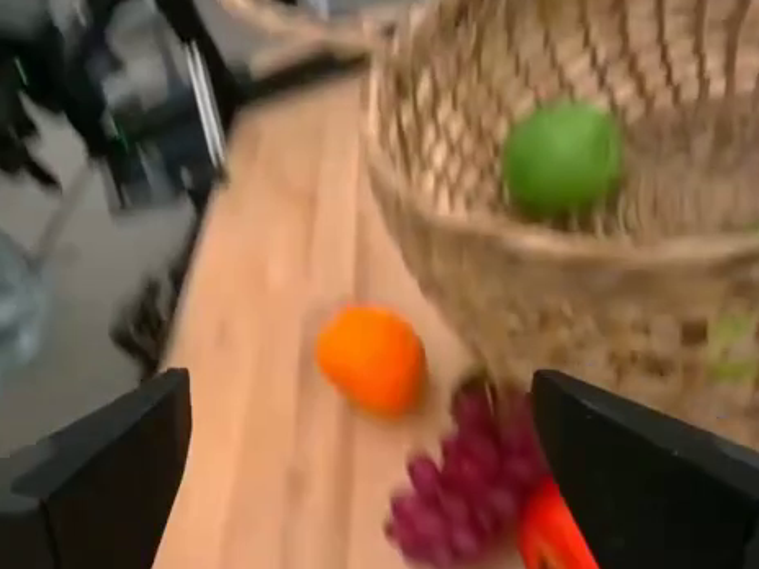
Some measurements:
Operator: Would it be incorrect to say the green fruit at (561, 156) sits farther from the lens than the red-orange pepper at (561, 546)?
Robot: No
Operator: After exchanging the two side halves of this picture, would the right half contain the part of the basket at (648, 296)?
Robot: No
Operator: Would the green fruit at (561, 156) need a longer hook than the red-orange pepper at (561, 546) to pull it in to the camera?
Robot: Yes
